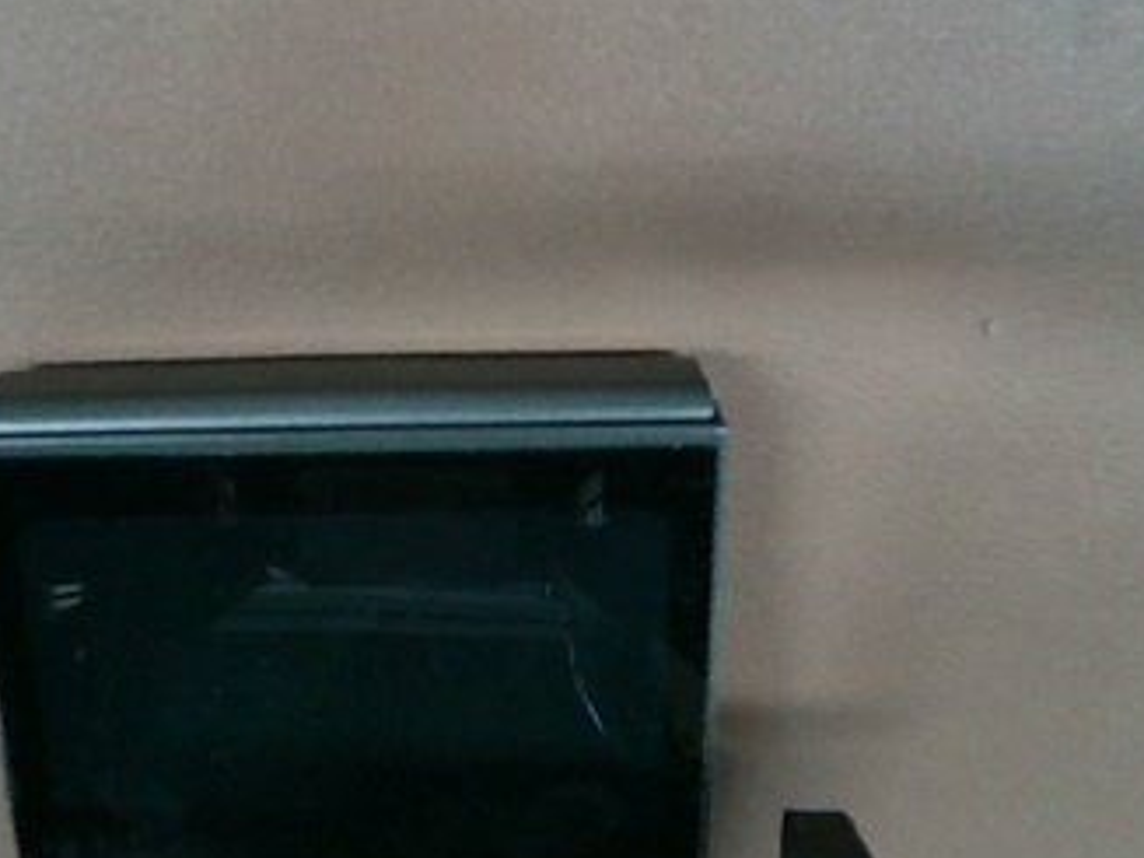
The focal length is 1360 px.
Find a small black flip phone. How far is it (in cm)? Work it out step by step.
Location: (351, 716)
Opposite edges: (5, 736), (708, 717)
Span in the image = sqrt((708 - 5)**2 + (736 - 717)**2) = 703 px
Actual span ~ 6.9 cm
Depth = focal length * actual span / span in the image = 1360 * 6.9 / 703 = 13.3 cm
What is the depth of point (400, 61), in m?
0.128
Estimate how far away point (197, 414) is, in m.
0.126
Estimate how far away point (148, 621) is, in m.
0.129
